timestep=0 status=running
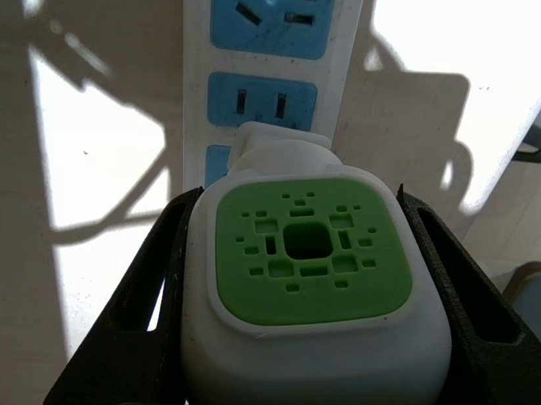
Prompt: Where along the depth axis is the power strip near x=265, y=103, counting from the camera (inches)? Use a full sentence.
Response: From the lens, the power strip near x=265, y=103 is about 6.2 inches away.

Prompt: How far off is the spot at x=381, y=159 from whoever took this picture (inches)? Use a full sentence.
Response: The camera sees the spot at x=381, y=159 at a depth of 7.7 inches.

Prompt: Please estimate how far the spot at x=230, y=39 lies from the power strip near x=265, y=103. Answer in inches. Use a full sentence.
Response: Measured in 3D, the distance from the spot at x=230, y=39 to the power strip near x=265, y=103 is 1.0 inches.

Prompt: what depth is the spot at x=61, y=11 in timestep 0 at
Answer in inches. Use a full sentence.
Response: From the lens, the spot at x=61, y=11 in timestep 0 is about 6.5 inches away.

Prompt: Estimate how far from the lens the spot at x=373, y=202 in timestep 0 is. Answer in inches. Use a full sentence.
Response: The z-distance from the camera to the spot at x=373, y=202 in timestep 0 is 3.6 inches.

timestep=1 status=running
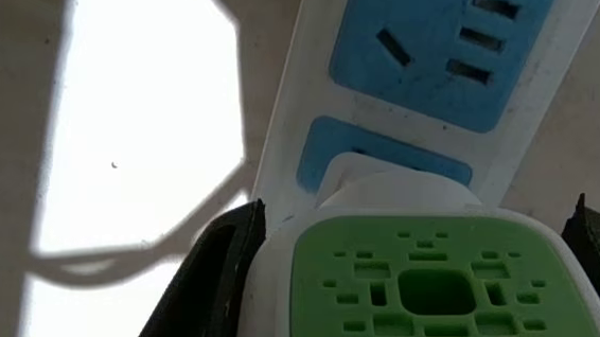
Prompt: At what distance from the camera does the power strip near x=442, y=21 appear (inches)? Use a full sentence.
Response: The estimated depth of the power strip near x=442, y=21 from the camera is 5.3 inches.

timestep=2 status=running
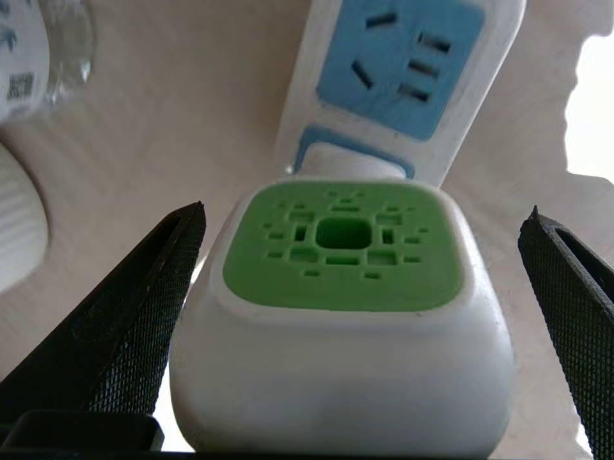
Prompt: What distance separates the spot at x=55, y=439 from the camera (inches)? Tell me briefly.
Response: The camera depth at the spot at x=55, y=439 is 2.6 inches.

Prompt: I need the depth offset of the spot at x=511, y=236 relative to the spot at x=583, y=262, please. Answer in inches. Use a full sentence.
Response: Behind the spot at x=583, y=262, at a greater camera distance, sits the spot at x=511, y=236, by 1.3 inches.

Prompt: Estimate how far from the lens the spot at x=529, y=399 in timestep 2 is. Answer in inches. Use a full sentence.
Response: The depth of the spot at x=529, y=399 in timestep 2 is 6.7 inches.

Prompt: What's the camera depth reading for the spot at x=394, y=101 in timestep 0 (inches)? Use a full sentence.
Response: Judging by eye, the spot at x=394, y=101 in timestep 0 is 7.2 inches from the camera.

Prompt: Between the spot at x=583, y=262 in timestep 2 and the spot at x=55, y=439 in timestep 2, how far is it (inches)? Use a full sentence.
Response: The spot at x=55, y=439 in timestep 2 and the spot at x=583, y=262 in timestep 2 are 5.0 inches apart.

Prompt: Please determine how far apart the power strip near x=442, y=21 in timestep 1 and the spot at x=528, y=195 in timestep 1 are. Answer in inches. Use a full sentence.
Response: The direct distance between the power strip near x=442, y=21 in timestep 1 and the spot at x=528, y=195 in timestep 1 works out to 2.6 inches.

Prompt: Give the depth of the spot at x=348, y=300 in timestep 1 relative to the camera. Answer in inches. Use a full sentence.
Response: Seen from the camera, the spot at x=348, y=300 in timestep 1 lies at a depth of 3.2 inches.

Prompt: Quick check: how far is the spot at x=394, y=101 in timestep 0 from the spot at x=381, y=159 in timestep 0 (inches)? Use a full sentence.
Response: Taking depth into account, the spot at x=394, y=101 in timestep 0 and the spot at x=381, y=159 in timestep 0 are 1.0 inches apart.

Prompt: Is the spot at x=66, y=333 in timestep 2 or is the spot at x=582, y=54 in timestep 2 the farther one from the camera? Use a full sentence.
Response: Of the spot at x=66, y=333 in timestep 2 and the spot at x=582, y=54 in timestep 2, the more remote from the camera is the spot at x=582, y=54 in timestep 2.

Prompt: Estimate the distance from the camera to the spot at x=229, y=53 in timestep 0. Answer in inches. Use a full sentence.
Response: Judging by eye, the spot at x=229, y=53 in timestep 0 is 5.8 inches from the camera.

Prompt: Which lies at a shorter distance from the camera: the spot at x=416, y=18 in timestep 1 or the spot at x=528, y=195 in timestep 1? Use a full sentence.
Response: Between the spot at x=416, y=18 in timestep 1 and the spot at x=528, y=195 in timestep 1, the lens is nearest to the spot at x=416, y=18 in timestep 1.

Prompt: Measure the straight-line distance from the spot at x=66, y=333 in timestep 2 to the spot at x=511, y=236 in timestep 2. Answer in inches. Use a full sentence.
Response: A string stretched from the spot at x=66, y=333 in timestep 2 to the spot at x=511, y=236 in timestep 2 would measure 5.3 inches.

